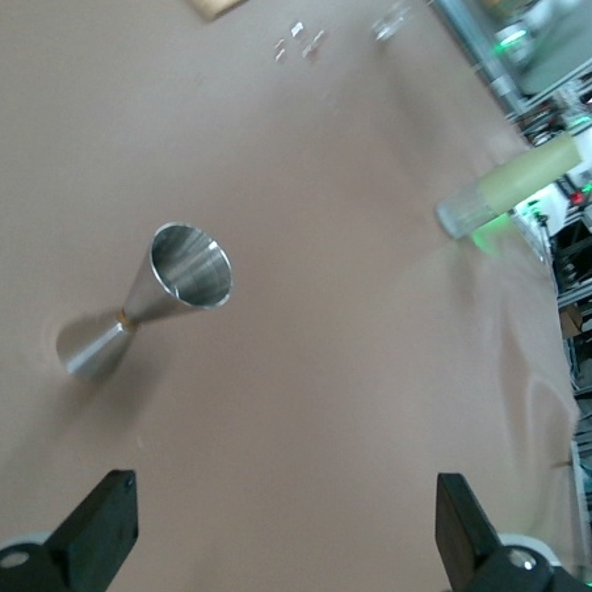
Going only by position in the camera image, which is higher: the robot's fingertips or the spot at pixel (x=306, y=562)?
the robot's fingertips

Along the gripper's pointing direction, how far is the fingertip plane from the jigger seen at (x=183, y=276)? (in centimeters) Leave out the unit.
13.7

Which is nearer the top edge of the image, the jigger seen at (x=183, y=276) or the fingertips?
the jigger seen at (x=183, y=276)

